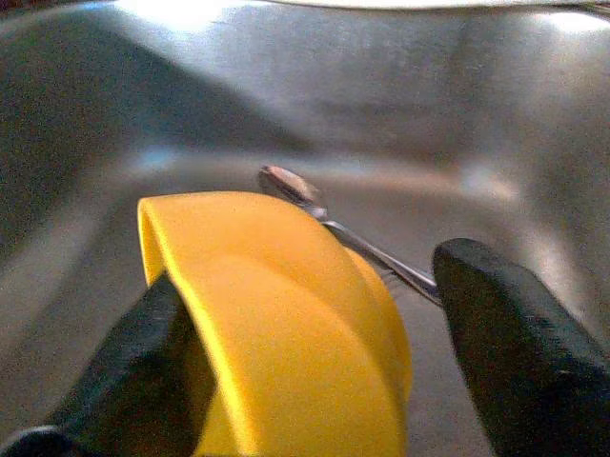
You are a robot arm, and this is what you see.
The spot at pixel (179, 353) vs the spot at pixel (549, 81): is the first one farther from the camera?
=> no
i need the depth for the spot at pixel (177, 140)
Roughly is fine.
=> That's 33 centimeters.
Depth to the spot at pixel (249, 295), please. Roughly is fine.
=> 7 centimeters.
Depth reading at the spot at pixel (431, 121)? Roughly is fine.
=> About 28 centimeters from the camera.
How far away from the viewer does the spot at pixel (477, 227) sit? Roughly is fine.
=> Estimated at 29 centimeters.
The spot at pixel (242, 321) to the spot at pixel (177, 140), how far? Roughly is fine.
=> About 30 centimeters.
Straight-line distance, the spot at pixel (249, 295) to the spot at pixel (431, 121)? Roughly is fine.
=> approx 25 centimeters
